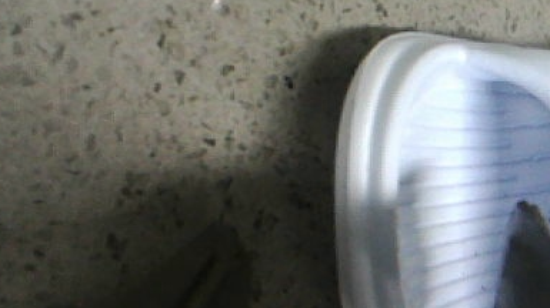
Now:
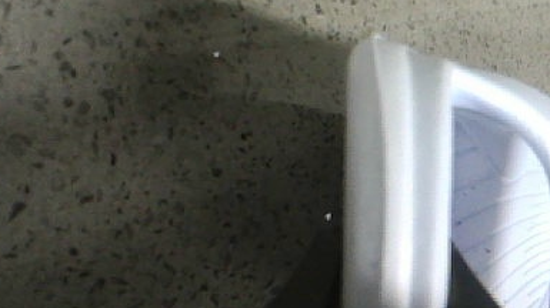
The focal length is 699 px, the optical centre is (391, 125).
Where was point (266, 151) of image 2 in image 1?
hidden
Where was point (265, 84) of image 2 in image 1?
[521, 16]
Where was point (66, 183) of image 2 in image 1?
hidden
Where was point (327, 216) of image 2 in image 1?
out of view
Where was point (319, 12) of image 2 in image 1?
out of view
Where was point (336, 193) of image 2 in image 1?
out of view
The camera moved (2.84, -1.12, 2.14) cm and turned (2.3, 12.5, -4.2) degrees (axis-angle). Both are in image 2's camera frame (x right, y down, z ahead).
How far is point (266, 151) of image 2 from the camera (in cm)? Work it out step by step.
Same point in image 1: hidden, so can't triangulate
Depth: about 18.4 cm
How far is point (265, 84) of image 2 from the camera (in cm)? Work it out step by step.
Same point in image 1: (521, 16)
Lens distortion: small
Without the rotation = (521, 16) rotated by (-2.3, -12.5, 4.2) degrees = (373, 50)
Disparity in x = 373 - 265 = 108 px
Pixels from centre = 373 - 391 = -18 px
Depth = (focal length * move right - pixels from centre * move ahead) / disparity = (699 * 2.84 - (-18) * 2.14) / 108 = (1985.16 - (-38.52)) / 108 = 2023.68 / 108 = 18.7 cm
